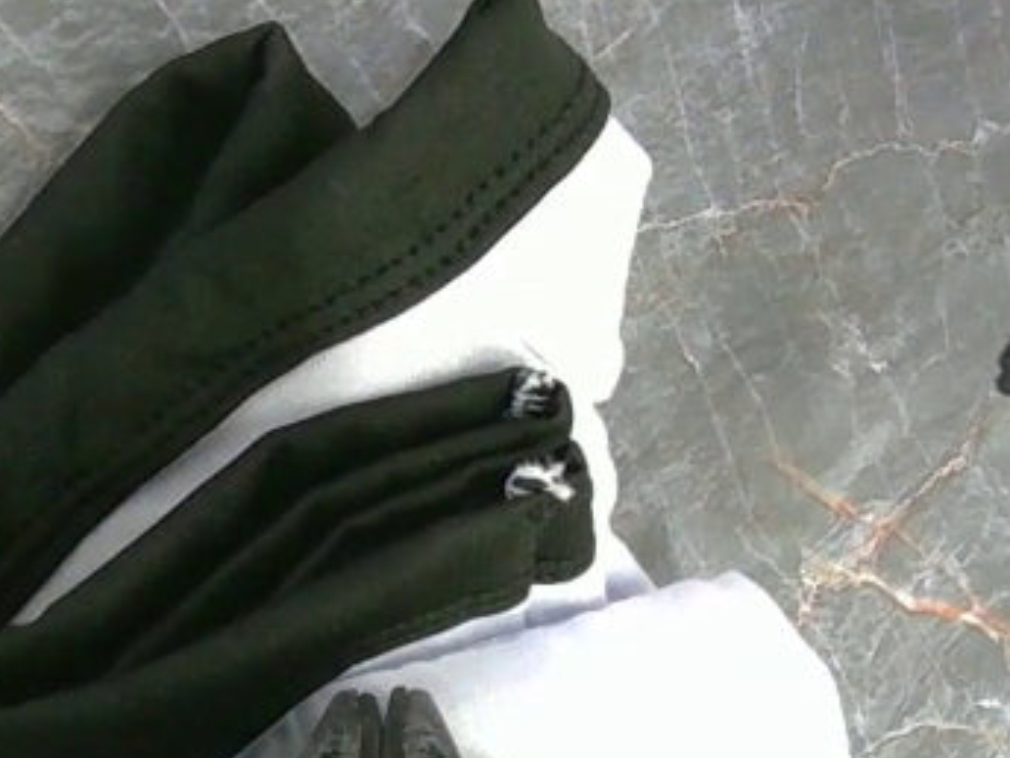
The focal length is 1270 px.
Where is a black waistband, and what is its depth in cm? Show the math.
Position in the image: (236, 230)
Edges: (71, 158), (348, 666)
Size in the image = √((348 - 71)² + (666 - 158)²) = 579 px
True size ≈ 6.6 cm
Distance from the camera = focal length × true size / size in the image = 1270 × 6.6 / 579 = 14.5 cm
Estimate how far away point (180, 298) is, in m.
0.13
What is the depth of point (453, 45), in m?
0.14
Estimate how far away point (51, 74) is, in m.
0.15
